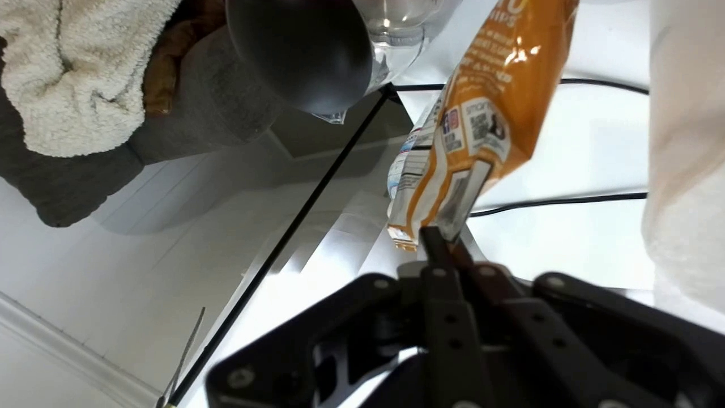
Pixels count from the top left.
3D dist the packet located at [498, 96] to pixel [87, 327] = 172.0 cm
nearer of the packet located at [498, 96] and pixel [647, 345] = pixel [647, 345]
camera-nearest of pixel [132, 227] and pixel [455, 389] = pixel [455, 389]
